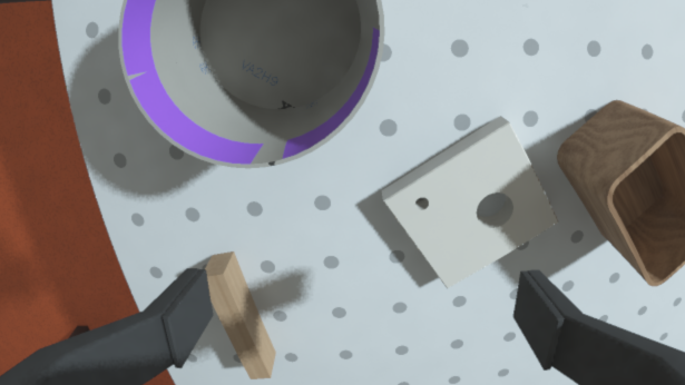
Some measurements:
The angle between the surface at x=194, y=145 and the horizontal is 86°.
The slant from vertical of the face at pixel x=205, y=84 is 5°.
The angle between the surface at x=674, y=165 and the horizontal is 90°.
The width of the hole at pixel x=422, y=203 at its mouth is 0.6 centimeters.
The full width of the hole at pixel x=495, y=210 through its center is 1.7 centimeters.
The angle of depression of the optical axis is 67°.
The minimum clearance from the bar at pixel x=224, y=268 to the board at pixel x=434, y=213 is 7.5 centimeters.
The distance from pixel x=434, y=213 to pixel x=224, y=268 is 9.5 centimeters.
